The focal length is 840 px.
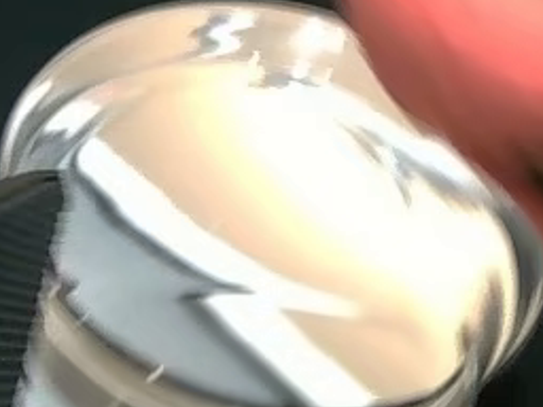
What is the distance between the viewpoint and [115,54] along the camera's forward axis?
366 millimetres

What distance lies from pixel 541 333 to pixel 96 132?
0.778ft

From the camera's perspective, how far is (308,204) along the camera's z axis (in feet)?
1.272

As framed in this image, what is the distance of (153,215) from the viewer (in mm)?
405

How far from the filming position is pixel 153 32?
0.355 meters

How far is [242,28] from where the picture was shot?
0.344 m

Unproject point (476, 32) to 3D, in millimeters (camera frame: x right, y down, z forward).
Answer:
(31, -26, 122)

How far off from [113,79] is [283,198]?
0.307 feet

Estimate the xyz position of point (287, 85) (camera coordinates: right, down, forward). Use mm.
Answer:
(7, -51, 355)

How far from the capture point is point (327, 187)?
381mm

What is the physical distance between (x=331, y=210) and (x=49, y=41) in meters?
0.148

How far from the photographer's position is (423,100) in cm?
13.1

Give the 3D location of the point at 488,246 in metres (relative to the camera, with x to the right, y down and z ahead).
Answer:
(0.101, 0.020, 0.385)

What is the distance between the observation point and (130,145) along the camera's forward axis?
38.6cm

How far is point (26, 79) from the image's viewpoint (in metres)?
0.386

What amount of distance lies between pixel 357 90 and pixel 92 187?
5.41 inches

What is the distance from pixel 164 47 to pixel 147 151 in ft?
0.173

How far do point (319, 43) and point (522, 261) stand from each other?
0.471 ft
